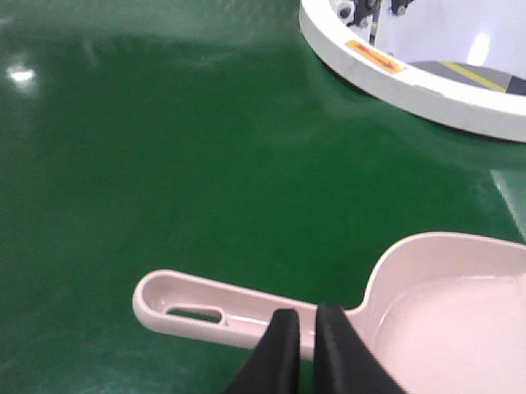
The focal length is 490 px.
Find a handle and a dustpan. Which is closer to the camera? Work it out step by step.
Handle: pixel (177, 303), depth ≈ 26.1 cm
Dustpan: pixel (456, 317), depth ≈ 36.8 cm
Depths: 26.1 < 36.8
Closer to the camera: handle
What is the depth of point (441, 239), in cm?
35.5
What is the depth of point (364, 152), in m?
0.511
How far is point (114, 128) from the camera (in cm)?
50.8
